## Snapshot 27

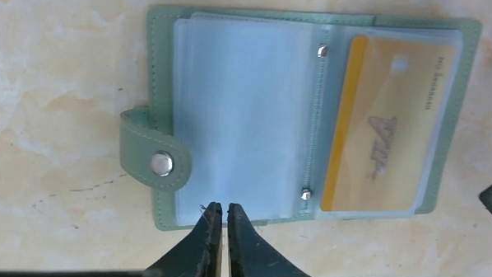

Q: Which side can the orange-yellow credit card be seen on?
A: right
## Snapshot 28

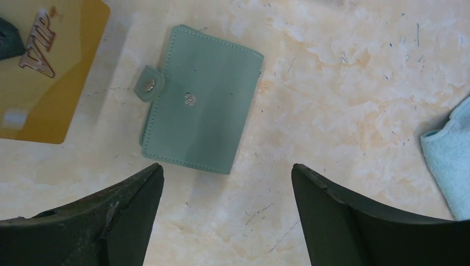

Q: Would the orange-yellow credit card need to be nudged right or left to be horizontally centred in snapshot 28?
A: right
